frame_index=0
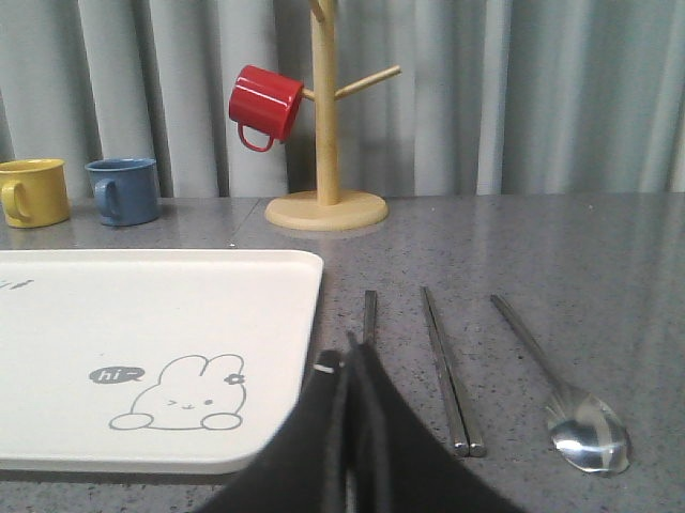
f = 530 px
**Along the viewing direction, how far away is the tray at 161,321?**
roughly 0.377 m

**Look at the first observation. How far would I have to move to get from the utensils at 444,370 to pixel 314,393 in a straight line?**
roughly 0.232 m

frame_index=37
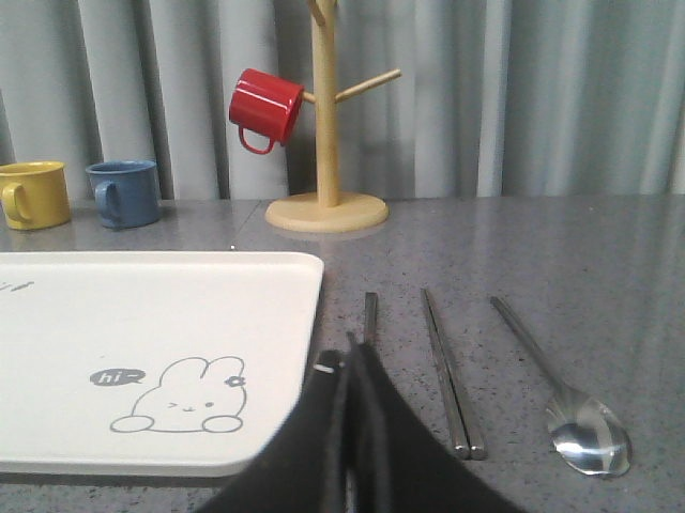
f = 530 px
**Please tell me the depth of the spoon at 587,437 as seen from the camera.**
roughly 0.256 m

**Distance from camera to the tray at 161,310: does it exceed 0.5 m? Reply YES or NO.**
NO

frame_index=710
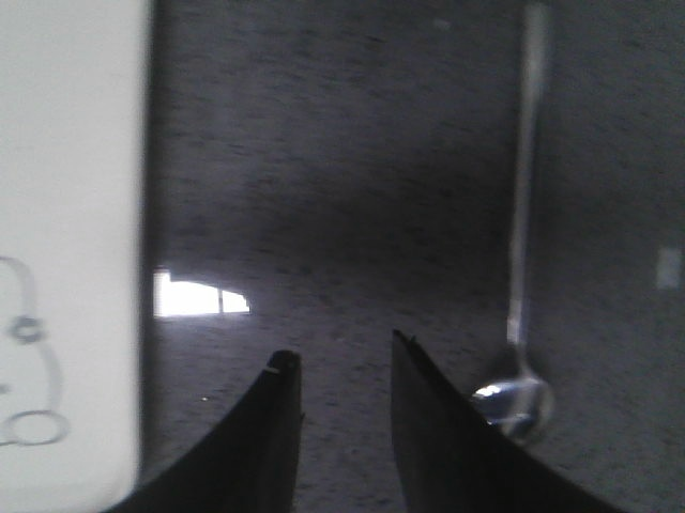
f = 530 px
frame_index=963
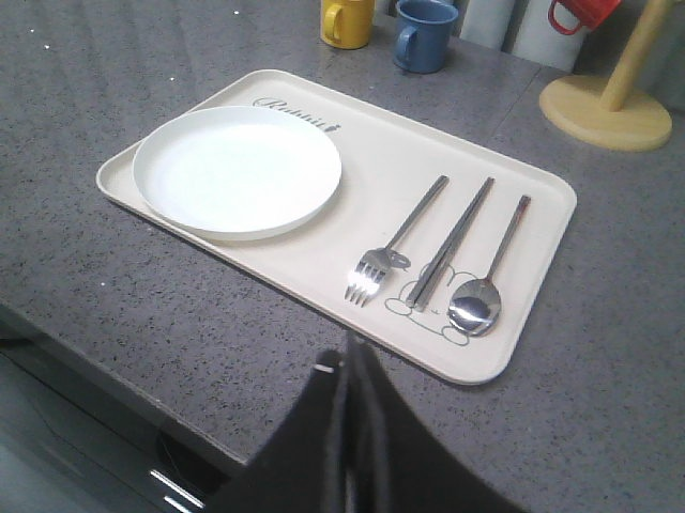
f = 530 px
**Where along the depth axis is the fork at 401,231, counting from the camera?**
roughly 0.448 m

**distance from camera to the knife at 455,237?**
roughly 0.456 m

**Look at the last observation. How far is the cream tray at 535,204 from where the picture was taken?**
roughly 0.498 m

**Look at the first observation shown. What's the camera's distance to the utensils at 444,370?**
roughly 0.309 m

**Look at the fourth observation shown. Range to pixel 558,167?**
roughly 0.547 m

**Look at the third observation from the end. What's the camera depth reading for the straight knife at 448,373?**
roughly 0.311 m

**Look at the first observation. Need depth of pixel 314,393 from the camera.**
roughly 0.092 m

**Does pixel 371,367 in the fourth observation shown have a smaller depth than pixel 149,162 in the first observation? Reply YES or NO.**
YES

